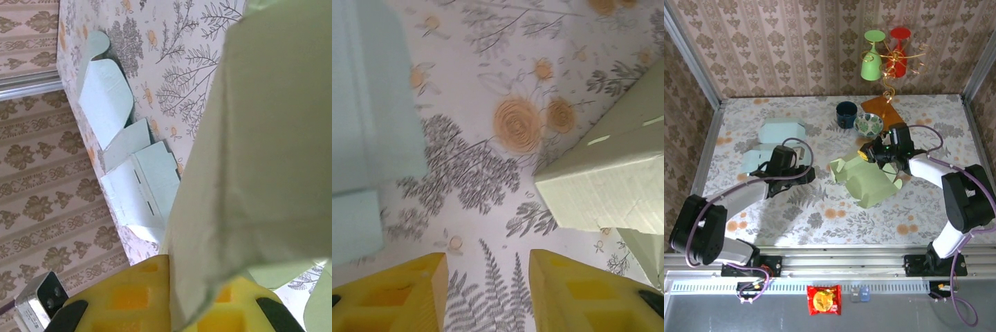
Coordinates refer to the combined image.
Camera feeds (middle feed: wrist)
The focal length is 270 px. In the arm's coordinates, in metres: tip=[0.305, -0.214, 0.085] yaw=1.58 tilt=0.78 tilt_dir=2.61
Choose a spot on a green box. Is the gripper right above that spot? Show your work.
Green box: pixel (627, 180)
Spot straight below the gripper: (433, 248)
Gap right in the image ≈ 0.069 m
Gap up in the image ≈ 0.033 m
Image right, in the arm's axes = (cos(yaw), sin(yaw)) = (cos(1.58), sin(1.58)) = (-0.009, 1.000)
Image up, in the arm's axes = (-sin(yaw), cos(yaw)) = (-1.000, -0.009)
Move = gap right · image right + gap up · image up = 0.069 · (-0.009, 1.000) + 0.033 · (-1.000, -0.009) = (-0.034, 0.069) m
Goal = tip + move = (0.305, -0.214) + (-0.034, 0.069) = (0.271, -0.145) m
Distance to move = √((-0.034)² + 0.069²) = 0.077 m
Lined up (within 0.02 m)? 0.077 ≥ 0.02, so no
